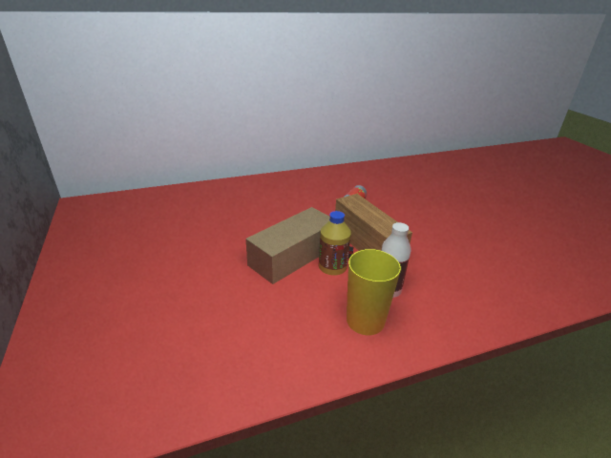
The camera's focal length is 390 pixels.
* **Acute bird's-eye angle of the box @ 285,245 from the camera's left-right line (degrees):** 45°
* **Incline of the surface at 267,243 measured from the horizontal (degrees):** 0°
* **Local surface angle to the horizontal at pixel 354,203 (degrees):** 0°
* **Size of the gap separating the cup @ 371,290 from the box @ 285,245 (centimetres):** 15.6 cm
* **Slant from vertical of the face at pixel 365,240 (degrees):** 0°
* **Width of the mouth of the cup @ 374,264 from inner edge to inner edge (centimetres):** 8.5 cm
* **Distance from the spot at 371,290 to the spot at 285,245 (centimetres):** 23.4 cm
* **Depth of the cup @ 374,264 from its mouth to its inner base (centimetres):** 13.3 cm
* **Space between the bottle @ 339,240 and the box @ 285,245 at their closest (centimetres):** 1.1 cm
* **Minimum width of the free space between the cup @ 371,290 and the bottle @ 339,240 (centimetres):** 9.7 cm
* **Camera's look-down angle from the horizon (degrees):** 33°
